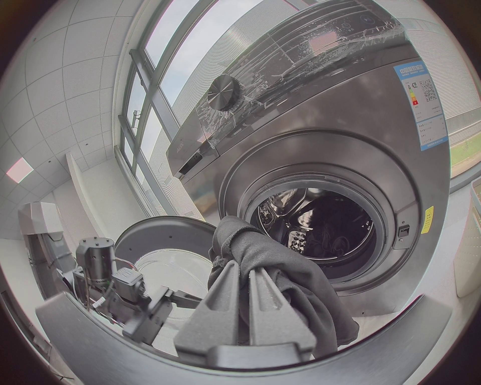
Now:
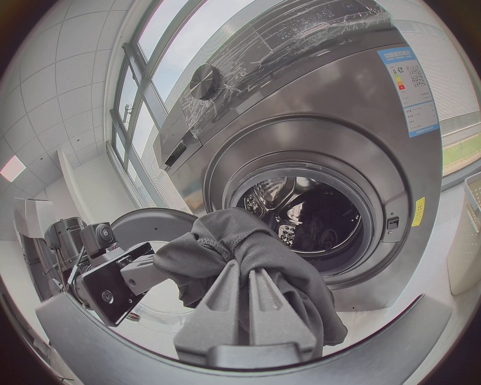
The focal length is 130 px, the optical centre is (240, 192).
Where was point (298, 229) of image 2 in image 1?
[310, 236]
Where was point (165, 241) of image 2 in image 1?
[180, 249]
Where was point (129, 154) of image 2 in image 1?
[137, 158]
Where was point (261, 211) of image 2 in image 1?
[271, 217]
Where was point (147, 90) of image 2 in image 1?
[156, 96]
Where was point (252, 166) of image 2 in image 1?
[271, 177]
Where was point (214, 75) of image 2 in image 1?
[234, 86]
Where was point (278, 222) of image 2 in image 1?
[288, 229]
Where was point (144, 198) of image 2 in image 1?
[152, 202]
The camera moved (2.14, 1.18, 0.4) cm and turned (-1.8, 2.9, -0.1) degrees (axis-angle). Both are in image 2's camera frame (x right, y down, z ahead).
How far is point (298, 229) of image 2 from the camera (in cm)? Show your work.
In image 1: (310, 236)
Lens distortion: too large to triangulate
Depth by eye ≈ 49.0 cm
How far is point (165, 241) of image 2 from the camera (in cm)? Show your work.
In image 1: (180, 249)
Lens distortion: too large to triangulate
Depth by eye ≈ 30.2 cm
